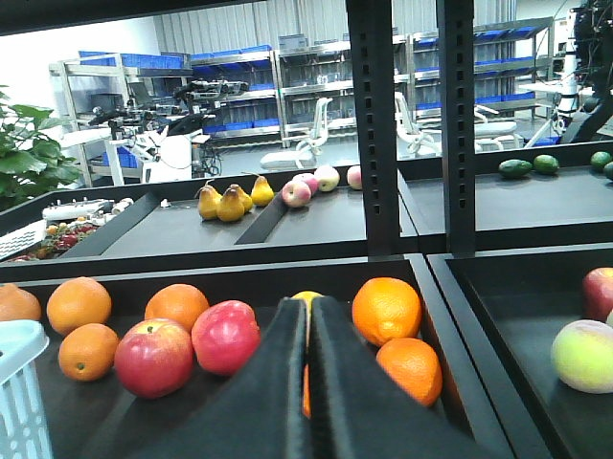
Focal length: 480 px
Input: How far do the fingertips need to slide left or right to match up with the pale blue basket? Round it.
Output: 24 cm left
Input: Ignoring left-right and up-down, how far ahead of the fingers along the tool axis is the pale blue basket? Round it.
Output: 21 cm
